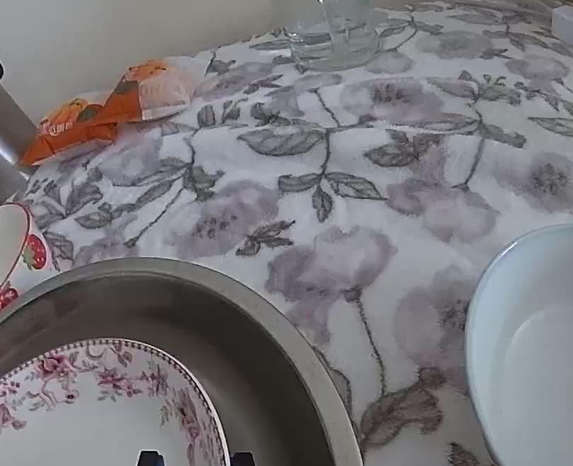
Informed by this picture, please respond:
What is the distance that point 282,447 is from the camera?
12.1 cm

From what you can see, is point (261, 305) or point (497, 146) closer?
point (261, 305)

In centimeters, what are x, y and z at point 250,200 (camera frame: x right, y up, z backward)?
(-2.2, 2.1, -27.7)

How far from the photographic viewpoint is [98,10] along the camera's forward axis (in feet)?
1.43

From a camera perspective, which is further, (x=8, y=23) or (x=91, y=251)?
(x=8, y=23)

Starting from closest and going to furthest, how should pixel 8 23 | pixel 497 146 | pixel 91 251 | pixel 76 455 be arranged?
1. pixel 76 455
2. pixel 497 146
3. pixel 91 251
4. pixel 8 23

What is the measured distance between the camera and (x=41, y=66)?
1.515 feet

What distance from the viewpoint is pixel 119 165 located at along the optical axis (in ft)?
1.07

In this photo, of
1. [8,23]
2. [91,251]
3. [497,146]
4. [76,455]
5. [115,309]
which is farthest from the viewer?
[8,23]

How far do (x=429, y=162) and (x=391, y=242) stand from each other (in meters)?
0.07

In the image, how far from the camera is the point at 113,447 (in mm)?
145

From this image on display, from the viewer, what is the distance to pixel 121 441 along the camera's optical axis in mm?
146

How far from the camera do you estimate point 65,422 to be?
0.16 m

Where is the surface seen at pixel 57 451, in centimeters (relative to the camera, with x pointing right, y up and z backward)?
(-9.6, -9.0, -14.8)

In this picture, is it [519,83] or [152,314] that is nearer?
[152,314]

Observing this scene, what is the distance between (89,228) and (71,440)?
0.19 metres

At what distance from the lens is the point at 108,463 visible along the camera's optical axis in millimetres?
139

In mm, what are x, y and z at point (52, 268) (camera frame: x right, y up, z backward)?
(-146, -17, -247)

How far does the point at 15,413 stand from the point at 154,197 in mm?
182

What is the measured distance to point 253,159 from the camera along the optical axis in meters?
0.30

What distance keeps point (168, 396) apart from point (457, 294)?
0.467 ft

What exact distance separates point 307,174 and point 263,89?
128 mm

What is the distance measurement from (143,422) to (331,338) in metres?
0.10
